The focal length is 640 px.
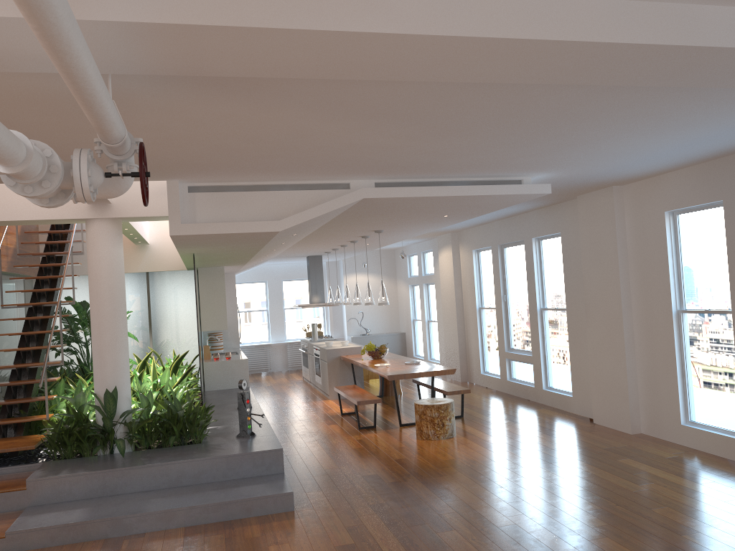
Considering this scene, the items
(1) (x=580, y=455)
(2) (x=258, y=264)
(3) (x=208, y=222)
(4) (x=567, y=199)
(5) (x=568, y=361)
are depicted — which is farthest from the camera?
(2) (x=258, y=264)

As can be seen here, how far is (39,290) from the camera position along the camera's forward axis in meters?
7.76

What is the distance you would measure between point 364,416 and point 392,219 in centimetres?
306

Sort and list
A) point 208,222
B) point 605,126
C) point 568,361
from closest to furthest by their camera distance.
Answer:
point 605,126 → point 208,222 → point 568,361

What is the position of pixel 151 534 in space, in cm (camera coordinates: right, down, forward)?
(-163, 195, 480)

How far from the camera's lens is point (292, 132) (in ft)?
12.6

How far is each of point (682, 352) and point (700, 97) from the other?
3.43 meters

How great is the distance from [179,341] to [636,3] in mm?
9058

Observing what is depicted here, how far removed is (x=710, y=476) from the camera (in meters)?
5.30

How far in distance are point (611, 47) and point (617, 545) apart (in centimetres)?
310

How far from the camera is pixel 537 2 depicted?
2.41 meters

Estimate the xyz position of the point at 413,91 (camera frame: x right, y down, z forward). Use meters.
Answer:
(0.23, -0.93, 3.20)

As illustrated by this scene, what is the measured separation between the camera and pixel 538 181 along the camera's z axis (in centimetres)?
634

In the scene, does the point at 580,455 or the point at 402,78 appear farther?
the point at 580,455

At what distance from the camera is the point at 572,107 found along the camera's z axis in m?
3.70

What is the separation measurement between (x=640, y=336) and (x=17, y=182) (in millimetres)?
6260

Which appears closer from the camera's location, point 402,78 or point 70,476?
point 402,78

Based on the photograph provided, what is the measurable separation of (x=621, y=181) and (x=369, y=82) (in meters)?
4.55

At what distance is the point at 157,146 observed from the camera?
3955mm

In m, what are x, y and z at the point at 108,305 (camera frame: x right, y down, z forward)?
(-2.44, 0.28, 5.98)

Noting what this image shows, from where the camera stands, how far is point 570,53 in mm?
2580

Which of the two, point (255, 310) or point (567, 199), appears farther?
point (255, 310)

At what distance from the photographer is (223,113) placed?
337 centimetres
